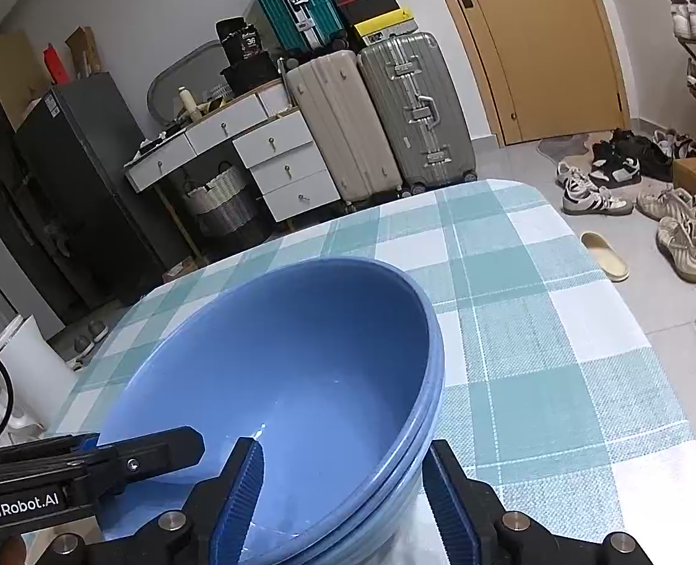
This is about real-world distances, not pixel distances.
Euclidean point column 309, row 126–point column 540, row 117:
1.5 m.
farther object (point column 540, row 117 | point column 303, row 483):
Point column 540, row 117.
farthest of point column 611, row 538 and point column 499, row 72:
Point column 499, row 72.
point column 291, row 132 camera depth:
1.9 m.
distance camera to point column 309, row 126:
1.8 m.
